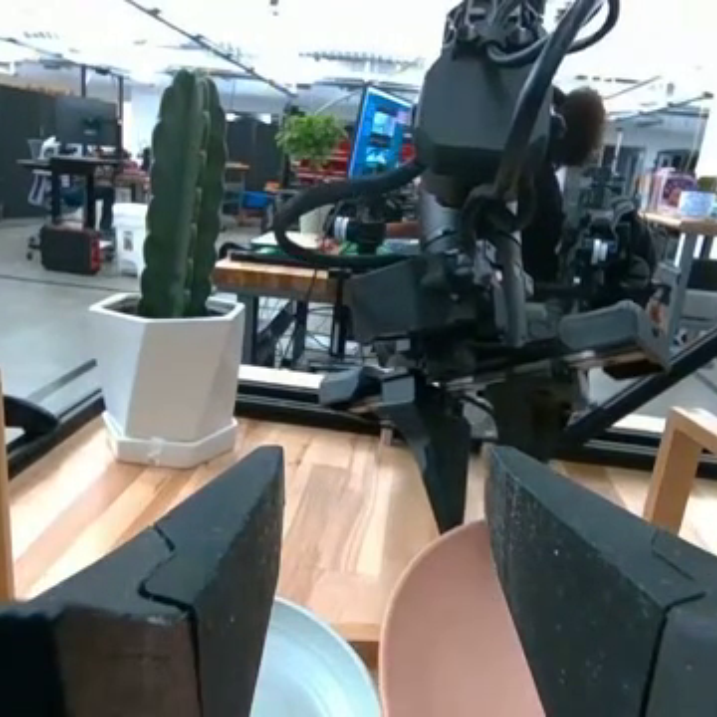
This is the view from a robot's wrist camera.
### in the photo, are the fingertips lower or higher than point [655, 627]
The fingertips are higher in the photo.

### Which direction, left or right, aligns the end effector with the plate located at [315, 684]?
Going by the photo, left.

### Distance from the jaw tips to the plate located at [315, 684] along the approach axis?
I'd say 0.161 m.

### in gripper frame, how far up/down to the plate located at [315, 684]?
Move 0.216 m down.

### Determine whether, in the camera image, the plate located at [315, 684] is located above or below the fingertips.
In the camera image, the plate located at [315, 684] is below the fingertips.

